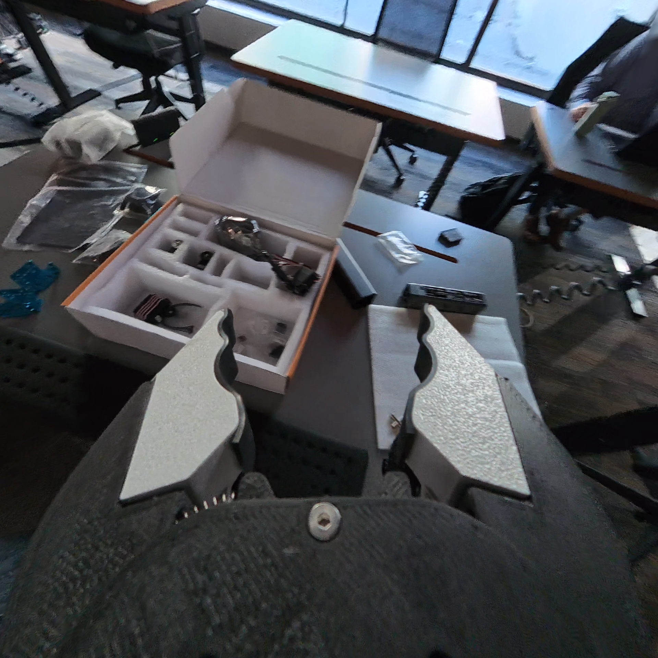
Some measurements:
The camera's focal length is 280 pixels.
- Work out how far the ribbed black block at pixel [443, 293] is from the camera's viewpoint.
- Measured from the camera, the ribbed black block at pixel [443, 293] is 57.6 centimetres away.
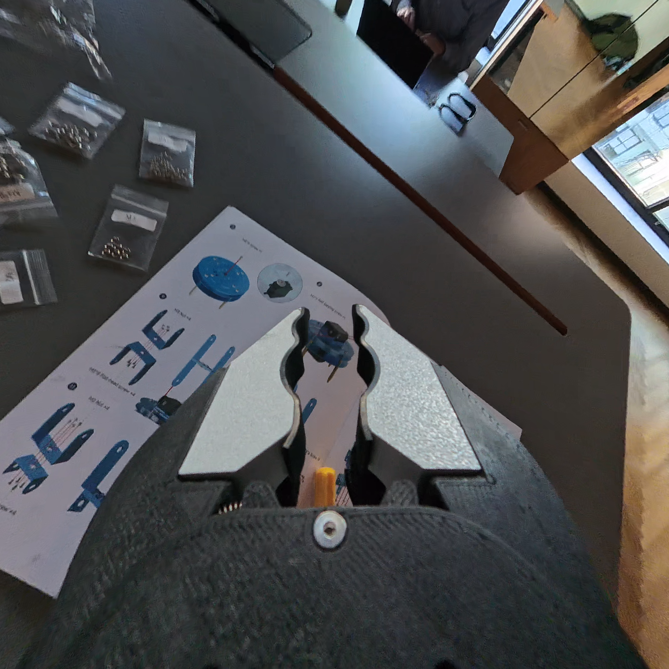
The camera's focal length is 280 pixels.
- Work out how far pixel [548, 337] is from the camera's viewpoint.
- Measured from the camera, pixel [548, 337] is 40.6 centimetres away.
